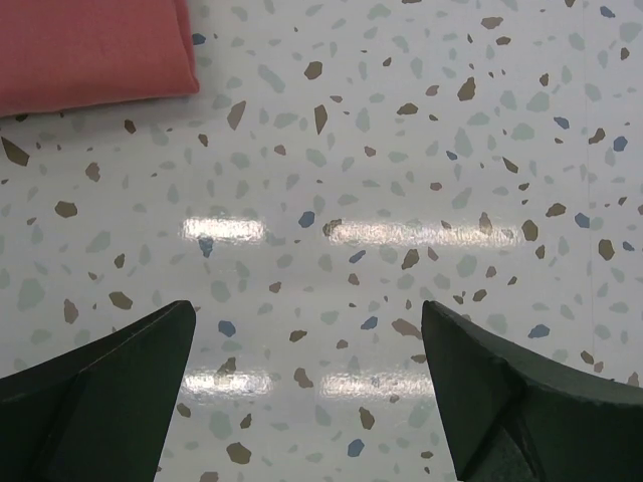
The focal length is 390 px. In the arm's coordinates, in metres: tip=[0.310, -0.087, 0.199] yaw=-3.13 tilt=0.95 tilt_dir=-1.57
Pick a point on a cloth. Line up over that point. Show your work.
Cloth: at (70, 52)
Where the gripper would land: (312, 297)
Offset right in the picture ≈ -0.165 m
Offset up in the picture ≈ 0.166 m
Picture right, in the arm's axes = (cos(yaw), sin(yaw)) = (cos(-3.13), sin(-3.13)) = (-1.000, -0.012)
Picture up, in the arm's axes = (-sin(yaw), cos(yaw)) = (0.012, -1.000)
Move = offset right × picture right + offset up × picture up = -0.165 × (-1.000, -0.012) + 0.166 × (0.012, -1.000) = (0.167, -0.164) m
Target = tip + move = (0.310, -0.087) + (0.167, -0.164) = (0.477, -0.251) m
Length of the move = √(0.167² + (-0.164)²) = 0.234 m
Lined up before moving (within 0.02 m)? 0.234 ≥ 0.02, so no
